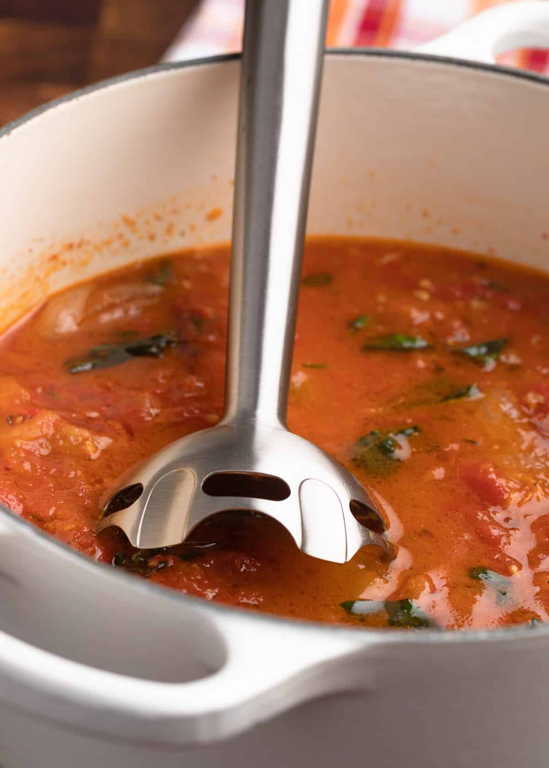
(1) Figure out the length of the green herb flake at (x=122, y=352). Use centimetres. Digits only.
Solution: 3.0
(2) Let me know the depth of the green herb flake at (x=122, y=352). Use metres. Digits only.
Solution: 0.375
